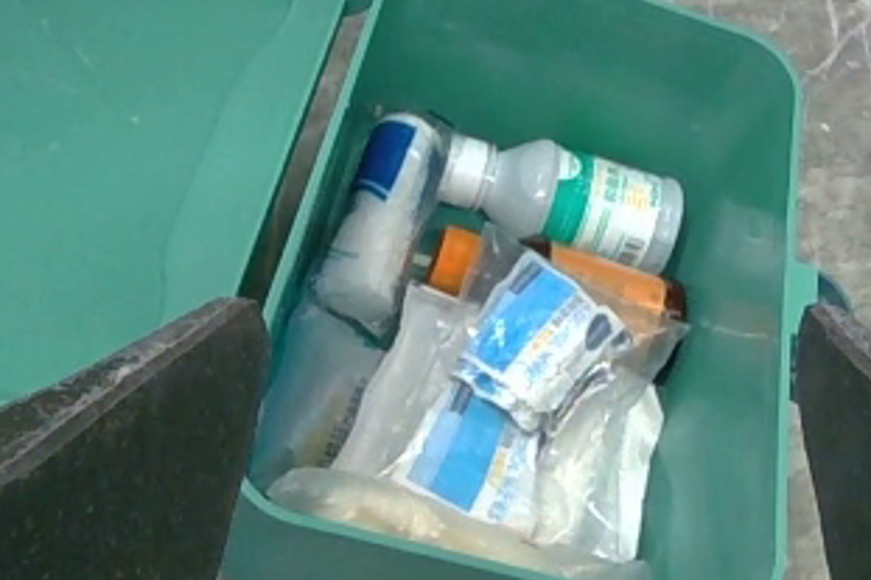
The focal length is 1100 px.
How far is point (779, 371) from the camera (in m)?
0.337
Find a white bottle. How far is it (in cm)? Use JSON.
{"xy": [583, 200], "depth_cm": 44.3}
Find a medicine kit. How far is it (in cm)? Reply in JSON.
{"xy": [9, 155], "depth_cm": 33.7}
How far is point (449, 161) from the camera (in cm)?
44.2
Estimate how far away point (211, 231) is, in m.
0.309
